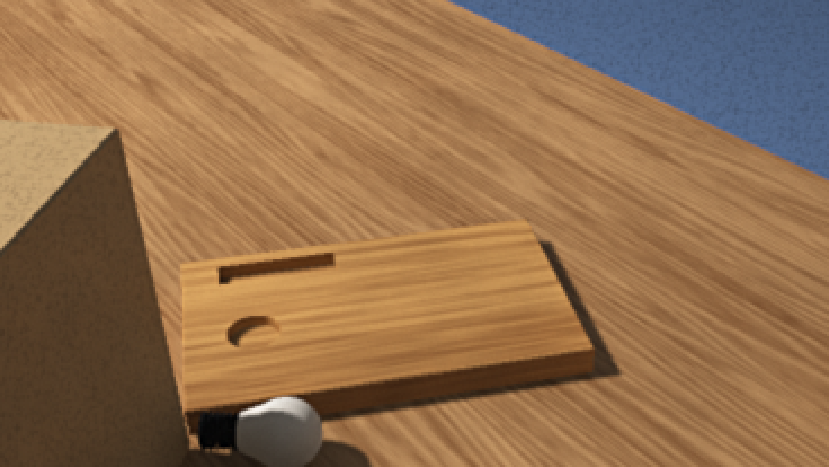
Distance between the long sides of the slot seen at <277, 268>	0.01 m
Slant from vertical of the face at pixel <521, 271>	90°
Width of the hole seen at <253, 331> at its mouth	0.02 m
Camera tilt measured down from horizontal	33°
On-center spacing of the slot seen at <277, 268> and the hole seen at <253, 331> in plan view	0.04 m
